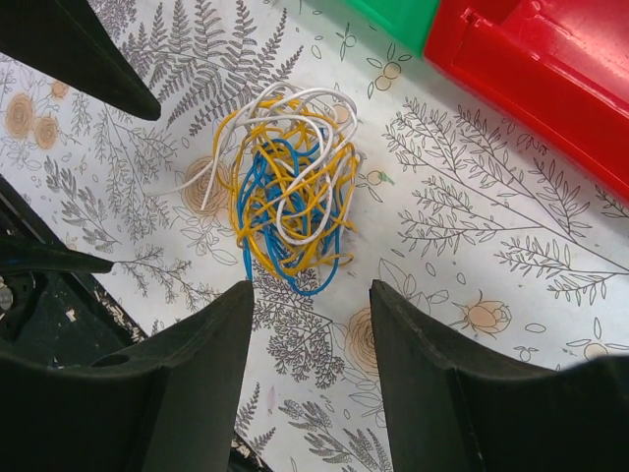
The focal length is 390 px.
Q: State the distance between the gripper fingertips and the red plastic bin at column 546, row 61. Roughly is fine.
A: 12 centimetres.
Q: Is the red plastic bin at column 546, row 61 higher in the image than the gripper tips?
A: Yes.
